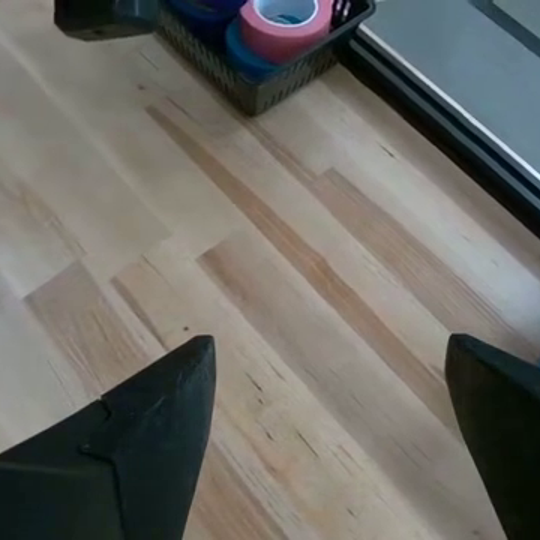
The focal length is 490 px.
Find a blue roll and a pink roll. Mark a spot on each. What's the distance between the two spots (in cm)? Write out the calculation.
Blue roll: at (255, 68), depth ~ 32.5 cm
Pink roll: at (285, 24), depth ~ 30.9 cm
Offset in the image plane ~ 3.0 cm
Depth offset = 32.5 - 30.9 = 1.6 cm
Distance = sqrt(offset in the image plane**2 + depth offset**2) = sqrt(3.0**2 + 1.6**2) = 3.4 cm
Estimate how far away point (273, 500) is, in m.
0.251
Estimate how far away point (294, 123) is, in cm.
34.3
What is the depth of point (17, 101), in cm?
32.8
